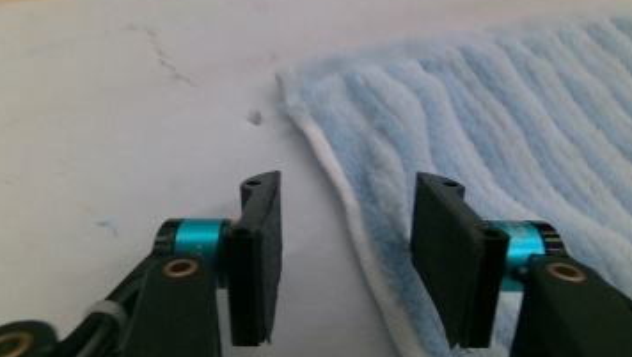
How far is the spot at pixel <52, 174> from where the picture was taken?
11.8 cm

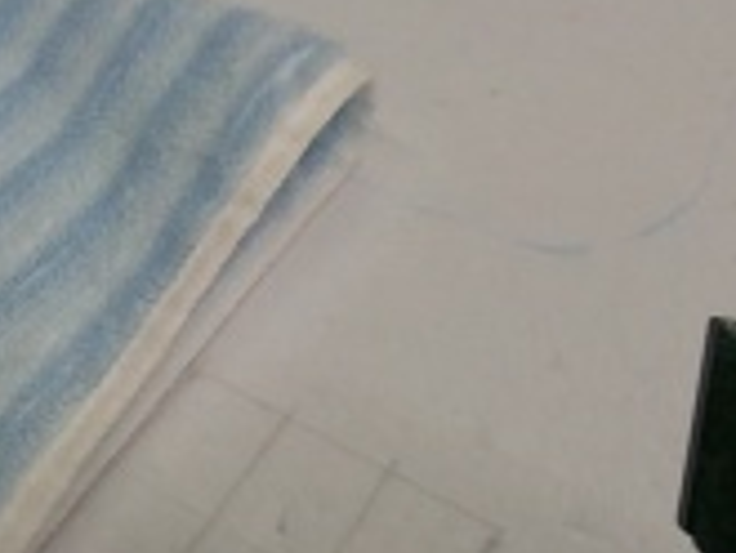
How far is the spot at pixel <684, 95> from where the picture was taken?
23.9 cm

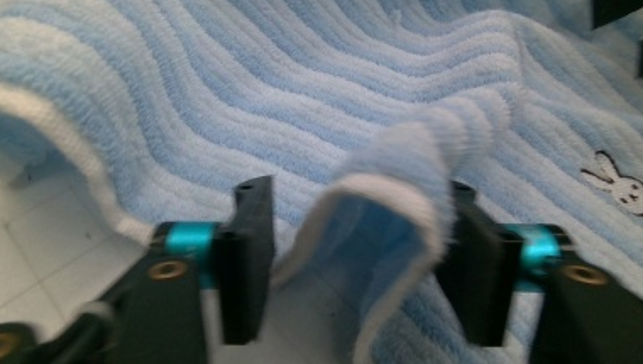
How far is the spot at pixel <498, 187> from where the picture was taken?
13.8 cm

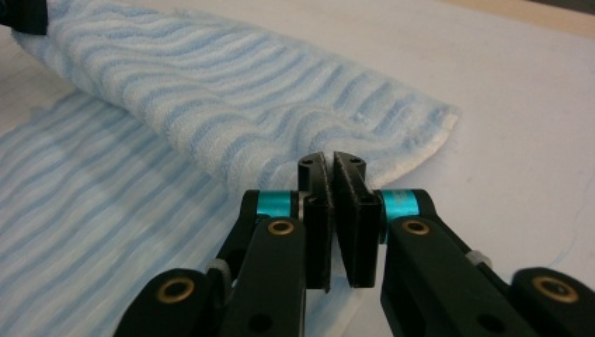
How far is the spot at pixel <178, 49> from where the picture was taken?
21.4 cm

